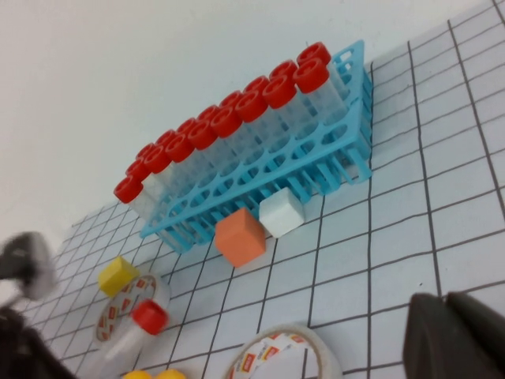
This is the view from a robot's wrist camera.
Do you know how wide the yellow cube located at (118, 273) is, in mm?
40 mm.

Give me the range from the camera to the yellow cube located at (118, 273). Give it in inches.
20.0 in.

